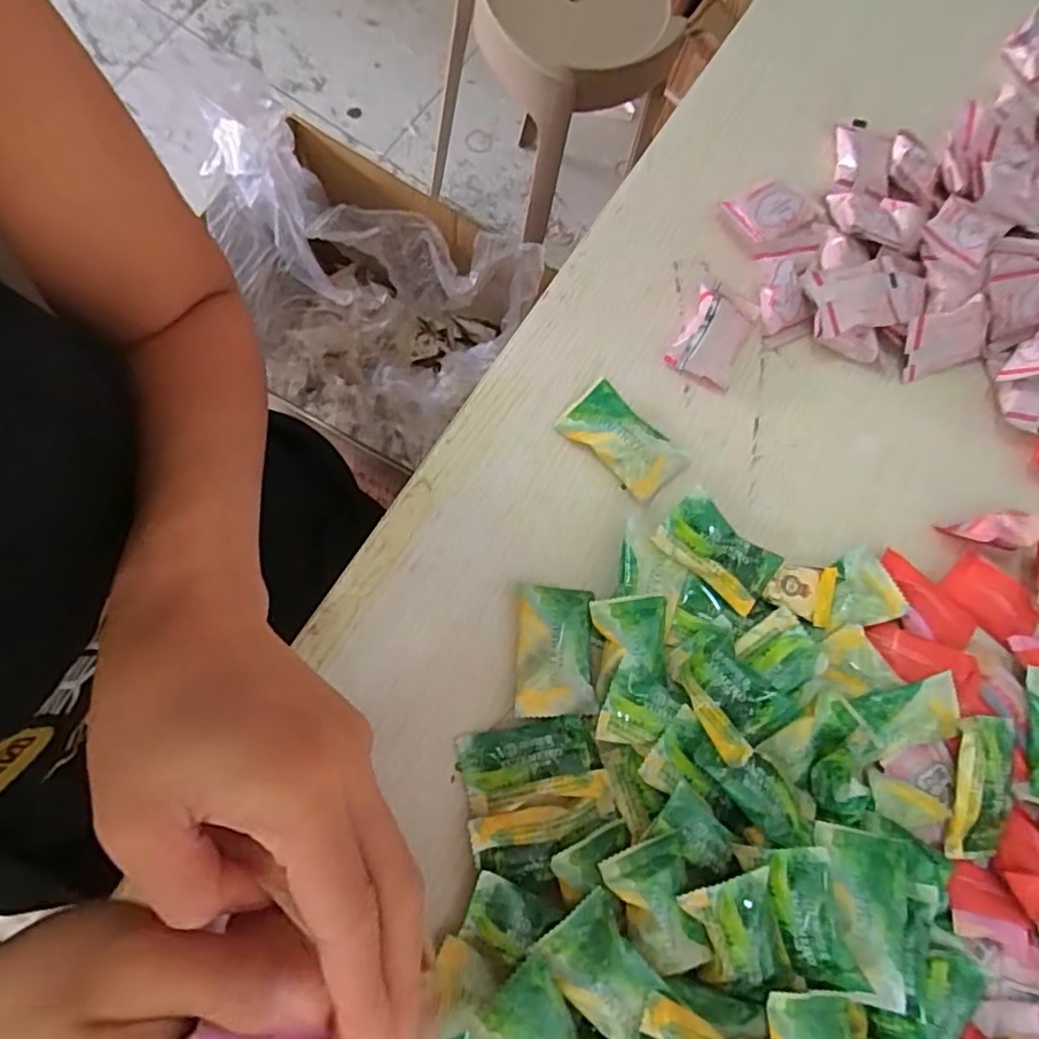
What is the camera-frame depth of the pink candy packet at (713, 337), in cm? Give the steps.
Edge pixels: (731, 297), (692, 378)
Real size parallel to the image plane: about 5.2 cm
Size in the image = sqrt((731 - 692)^2 + (378 - 297)^2) = 90 px
Focal length: about 650 px
Distance from the camera = focal length * real size / size in the image = 650 * 5.2 / 90 = 37.6 cm
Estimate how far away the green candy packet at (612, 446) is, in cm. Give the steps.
Edge pixels: (573, 402), (662, 488)
Real size parallel to the image plane: about 6.8 cm
Size in the image = sqrt((662 - 573)^2 + (488 - 402)^2) = 124 px
Distance from the camera = focal length * real size / size in the image = 650 * 6.8 / 124 = 35.6 cm
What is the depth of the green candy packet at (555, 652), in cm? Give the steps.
Edge pixels: (555, 587), (555, 716)
Real size parallel to the image plane: about 6.4 cm
Size in the image = 716 - 587 = 129 px
Distance from the camera = focal length * real size / size in the image = 650 * 6.4 / 129 = 32.2 cm
